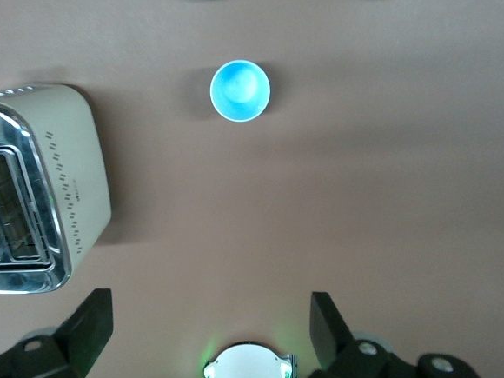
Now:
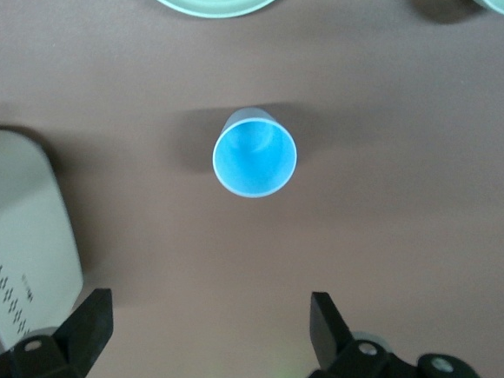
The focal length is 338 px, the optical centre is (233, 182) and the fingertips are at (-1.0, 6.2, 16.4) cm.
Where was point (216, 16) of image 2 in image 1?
out of view
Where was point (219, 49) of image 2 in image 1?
[215, 22]
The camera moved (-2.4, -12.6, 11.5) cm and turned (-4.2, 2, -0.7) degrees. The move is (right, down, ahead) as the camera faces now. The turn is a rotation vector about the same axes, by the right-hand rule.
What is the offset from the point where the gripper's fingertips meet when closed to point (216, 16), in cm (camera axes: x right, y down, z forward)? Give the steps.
Same point in image 1: out of view, so can't triangulate
Estimated depth: about 30.4 cm
Right of the camera: about -1.5 cm
Down from the camera: about -15.1 cm
Offset = (right, down, depth) - fingertips = (-1.5, -15.1, 30.4) - (-1.0, 6.2, 16.4) = (-0.5, -21.3, 14.0) cm
Between the fingers? no
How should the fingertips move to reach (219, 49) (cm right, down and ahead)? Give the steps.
Same point in image 1: (215, 22)
Lens distortion: small
Corrected for the turn = (215, 22) rotated by (4.2, -2, 0.7) degrees = (204, -10)
Shift in y = -10 - 49 = -59 px
Pixels from centre = -10 - 182 = -192 px
Depth = (focal length * move down - pixels from centre * move ahead) / shift = (338 * (-12.6) - (-192) * 11.5) / (-59) = (-4258.8 - (-2208)) / (-59) = -2050.8 / (-59) = 34.8 cm
Right of the camera = (x - centre x) * depth / focal length = (219 - 233) * 34.8 / 338 = -1.4 cm
Down from the camera = (y - centre y) * depth / focal length = (49 - 182) * 34.8 / 338 = -13.7 cm
Offset = (right, down, depth) - fingertips = (-1.4, -13.7, 34.8) - (-1.0, 6.2, 16.4) = (-0.4, -19.9, 18.4) cm
Between the fingers? no
